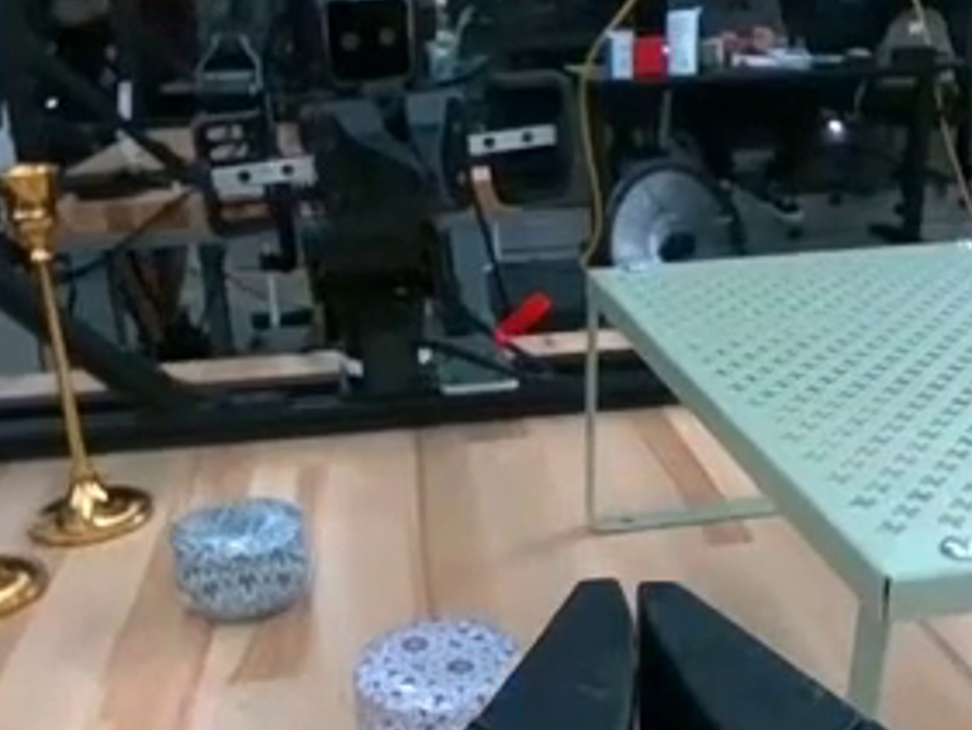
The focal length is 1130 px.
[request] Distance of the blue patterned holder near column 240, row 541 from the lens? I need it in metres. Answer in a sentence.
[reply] Measured from the camera, the blue patterned holder near column 240, row 541 is 0.508 m away.
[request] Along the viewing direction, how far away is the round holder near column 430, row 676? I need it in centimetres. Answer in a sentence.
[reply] The round holder near column 430, row 676 sits 40.1 cm from the camera.
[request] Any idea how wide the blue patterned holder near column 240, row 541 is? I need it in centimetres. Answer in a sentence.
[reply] The real width of the blue patterned holder near column 240, row 541 is roughly 5.7 cm.
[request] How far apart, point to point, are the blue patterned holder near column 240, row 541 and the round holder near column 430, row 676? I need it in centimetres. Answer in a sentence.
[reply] Between the blue patterned holder near column 240, row 541 and the round holder near column 430, row 676, the distance is 14.9 cm.
